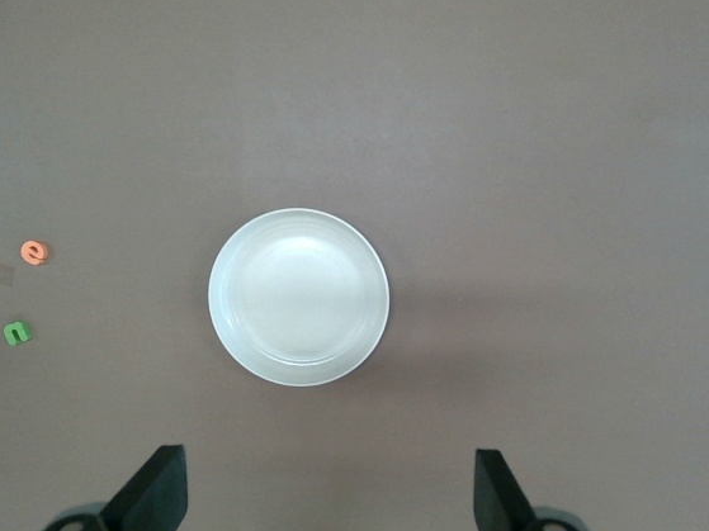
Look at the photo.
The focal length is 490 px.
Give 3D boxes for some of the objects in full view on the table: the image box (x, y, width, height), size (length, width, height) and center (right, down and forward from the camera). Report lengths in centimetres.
1. white plate: [208, 209, 181, 178], [19.4, 19.3, 1.7], [-6.2, 3.7, 55.2] cm

